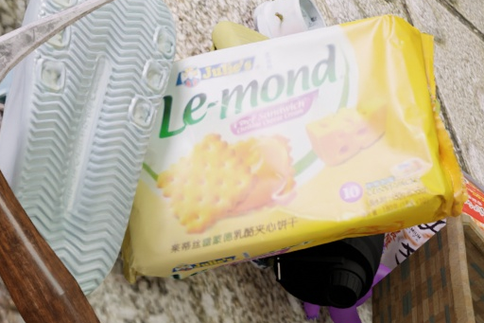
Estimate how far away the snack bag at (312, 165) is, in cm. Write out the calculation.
Endpoints: (122, 245), (461, 173)
Physical span ≈ 24.3 cm
Span in the image = √((461 − 122)² + (245 − 173)²) = 347 px
Focal length ≈ 870 px
Distance from the camera = focal length × physical span ÷ span in the image = 870 × 24.3 ÷ 347 = 60.9 cm
